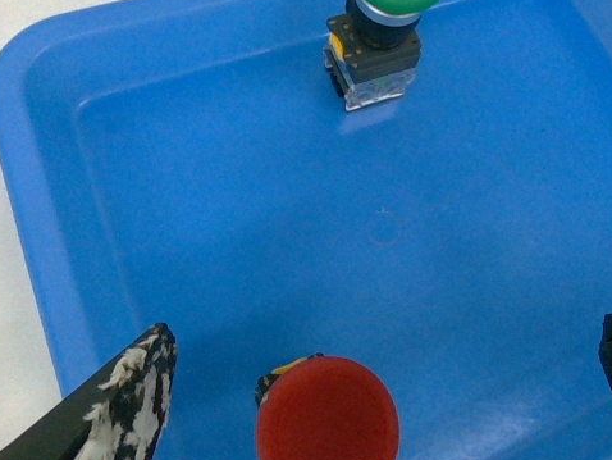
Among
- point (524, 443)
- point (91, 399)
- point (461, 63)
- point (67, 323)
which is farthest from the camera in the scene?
point (461, 63)

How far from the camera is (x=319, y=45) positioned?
0.266m

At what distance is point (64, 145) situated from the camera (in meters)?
0.229

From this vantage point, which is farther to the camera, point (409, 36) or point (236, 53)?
point (236, 53)

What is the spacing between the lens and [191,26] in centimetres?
23.9

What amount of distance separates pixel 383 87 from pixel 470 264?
93 millimetres

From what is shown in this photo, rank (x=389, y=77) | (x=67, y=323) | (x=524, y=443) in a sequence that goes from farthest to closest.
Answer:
1. (x=389, y=77)
2. (x=524, y=443)
3. (x=67, y=323)

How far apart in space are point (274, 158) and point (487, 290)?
116 millimetres

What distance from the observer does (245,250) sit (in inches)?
9.00

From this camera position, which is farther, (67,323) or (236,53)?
(236,53)

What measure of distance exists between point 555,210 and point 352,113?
11.2 centimetres

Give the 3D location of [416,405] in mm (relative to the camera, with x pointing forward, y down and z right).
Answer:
(212, 73, 46)

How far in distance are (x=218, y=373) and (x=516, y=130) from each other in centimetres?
18.8

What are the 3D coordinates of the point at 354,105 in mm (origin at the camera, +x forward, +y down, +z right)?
(249, -60, 23)

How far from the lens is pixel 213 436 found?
203mm

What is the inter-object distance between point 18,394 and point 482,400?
0.602 ft

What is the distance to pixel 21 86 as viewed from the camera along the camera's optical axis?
0.702 ft

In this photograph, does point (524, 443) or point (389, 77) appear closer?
point (524, 443)

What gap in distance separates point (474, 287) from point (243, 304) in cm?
10.3

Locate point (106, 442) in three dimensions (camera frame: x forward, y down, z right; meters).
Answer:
(0.078, 0.031, -0.029)

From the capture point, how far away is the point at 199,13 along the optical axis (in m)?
0.235

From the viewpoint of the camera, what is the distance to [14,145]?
205 mm

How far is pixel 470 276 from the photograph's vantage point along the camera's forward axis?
0.233 metres
